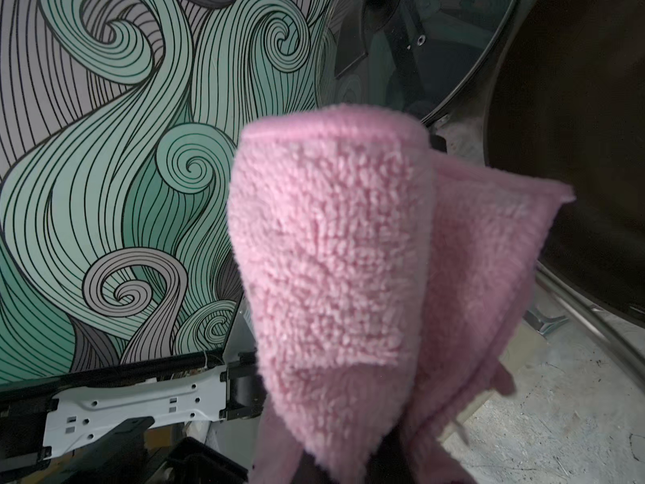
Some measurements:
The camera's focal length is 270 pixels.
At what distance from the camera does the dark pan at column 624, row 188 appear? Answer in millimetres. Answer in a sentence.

The dark pan at column 624, row 188 sits about 198 millimetres away.

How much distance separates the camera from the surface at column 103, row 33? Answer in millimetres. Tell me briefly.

Roughly 434 millimetres from the viewpoint.

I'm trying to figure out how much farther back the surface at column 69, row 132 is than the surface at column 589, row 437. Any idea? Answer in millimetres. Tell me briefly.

About 243 millimetres further away.

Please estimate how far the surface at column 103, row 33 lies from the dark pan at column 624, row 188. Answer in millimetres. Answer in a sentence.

They're about 663 millimetres apart.

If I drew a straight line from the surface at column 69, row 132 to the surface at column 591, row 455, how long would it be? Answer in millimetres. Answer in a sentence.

The distance is about 758 millimetres.

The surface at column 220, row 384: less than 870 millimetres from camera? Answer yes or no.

Yes

